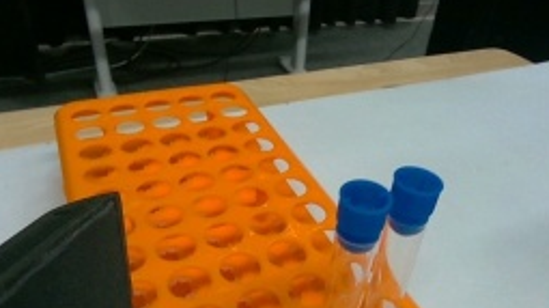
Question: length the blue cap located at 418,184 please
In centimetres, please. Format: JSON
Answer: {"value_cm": 2}

